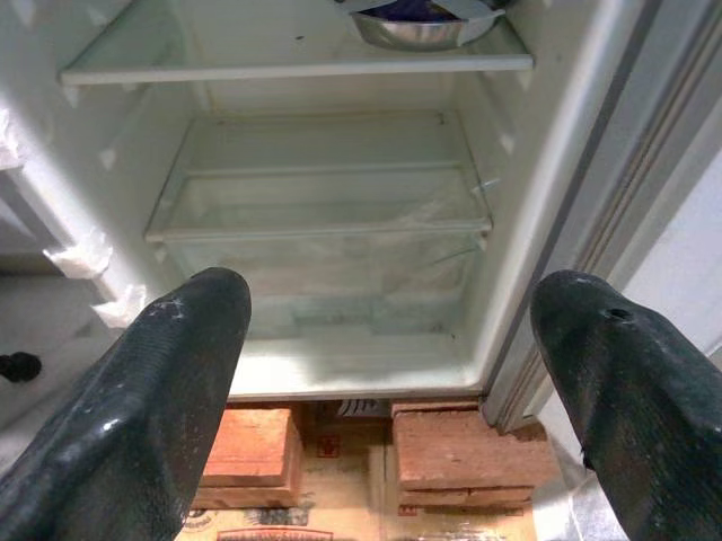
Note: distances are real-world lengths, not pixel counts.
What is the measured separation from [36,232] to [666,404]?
43.6cm

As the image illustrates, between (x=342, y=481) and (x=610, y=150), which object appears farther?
(x=342, y=481)

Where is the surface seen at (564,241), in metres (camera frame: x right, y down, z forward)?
(0.157, -0.023, 0.356)

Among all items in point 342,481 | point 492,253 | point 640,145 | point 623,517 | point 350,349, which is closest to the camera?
point 623,517

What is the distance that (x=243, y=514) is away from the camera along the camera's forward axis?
0.73 metres

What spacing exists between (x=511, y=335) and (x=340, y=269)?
21.1 cm

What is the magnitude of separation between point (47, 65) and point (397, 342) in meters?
0.50

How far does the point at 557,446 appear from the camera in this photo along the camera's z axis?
68.7 centimetres

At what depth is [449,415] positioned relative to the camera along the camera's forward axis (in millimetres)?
639

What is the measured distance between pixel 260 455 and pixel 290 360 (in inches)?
5.21

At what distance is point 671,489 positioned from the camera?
6.2 centimetres

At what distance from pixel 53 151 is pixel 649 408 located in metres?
0.42

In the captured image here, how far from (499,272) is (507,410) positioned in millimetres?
199

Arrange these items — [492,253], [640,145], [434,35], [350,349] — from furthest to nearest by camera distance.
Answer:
[350,349]
[492,253]
[434,35]
[640,145]

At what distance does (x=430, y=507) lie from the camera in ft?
2.37

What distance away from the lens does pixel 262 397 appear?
623mm

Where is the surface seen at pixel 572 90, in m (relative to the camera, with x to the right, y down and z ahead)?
(0.141, -0.122, 0.306)

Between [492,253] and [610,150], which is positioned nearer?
[610,150]

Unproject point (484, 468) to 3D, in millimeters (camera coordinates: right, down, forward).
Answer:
(159, 260, 598)

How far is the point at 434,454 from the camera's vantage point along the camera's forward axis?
61.0 cm

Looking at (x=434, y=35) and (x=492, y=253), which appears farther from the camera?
(x=492, y=253)

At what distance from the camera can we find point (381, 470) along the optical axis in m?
0.77

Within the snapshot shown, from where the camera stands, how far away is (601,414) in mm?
76
